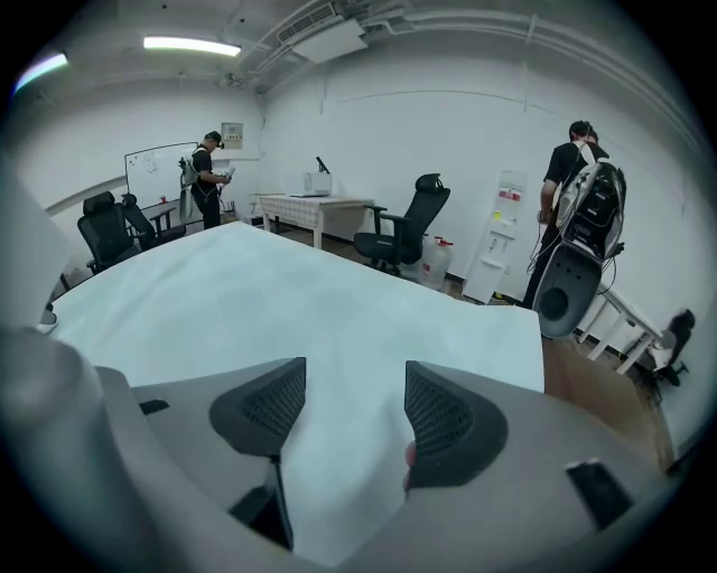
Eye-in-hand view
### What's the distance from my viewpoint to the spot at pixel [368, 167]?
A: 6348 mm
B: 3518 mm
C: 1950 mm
C

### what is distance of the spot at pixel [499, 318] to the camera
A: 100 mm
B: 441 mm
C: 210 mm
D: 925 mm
C

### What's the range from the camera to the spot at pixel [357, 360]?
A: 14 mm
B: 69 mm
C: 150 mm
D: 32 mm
C

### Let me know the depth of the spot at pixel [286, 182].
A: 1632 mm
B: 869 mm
A

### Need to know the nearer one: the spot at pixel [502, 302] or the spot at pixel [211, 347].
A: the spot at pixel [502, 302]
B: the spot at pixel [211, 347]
B

